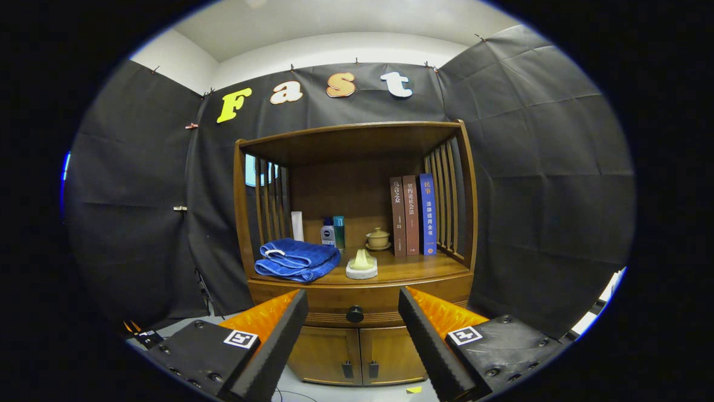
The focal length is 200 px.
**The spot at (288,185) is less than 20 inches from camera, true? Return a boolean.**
False

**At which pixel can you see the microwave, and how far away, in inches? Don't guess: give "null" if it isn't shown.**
null

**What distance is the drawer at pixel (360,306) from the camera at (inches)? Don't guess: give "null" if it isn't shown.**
14.9

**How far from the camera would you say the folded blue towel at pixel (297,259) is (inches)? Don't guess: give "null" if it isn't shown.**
17.4

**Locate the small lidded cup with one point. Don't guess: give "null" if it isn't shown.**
(377,238)

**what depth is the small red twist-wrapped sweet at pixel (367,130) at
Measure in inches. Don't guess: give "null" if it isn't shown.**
null

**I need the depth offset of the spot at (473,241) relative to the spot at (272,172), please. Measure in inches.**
-9.5

